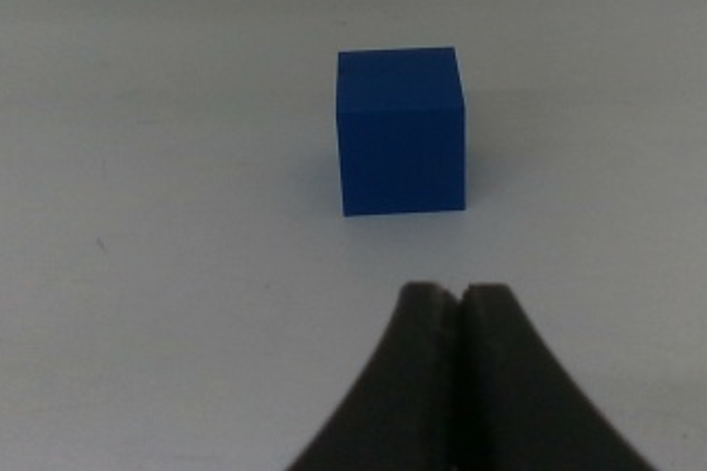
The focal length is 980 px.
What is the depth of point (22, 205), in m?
0.420
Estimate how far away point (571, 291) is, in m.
0.360
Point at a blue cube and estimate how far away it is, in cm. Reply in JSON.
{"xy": [402, 131], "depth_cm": 38.3}
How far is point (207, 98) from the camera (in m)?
0.497
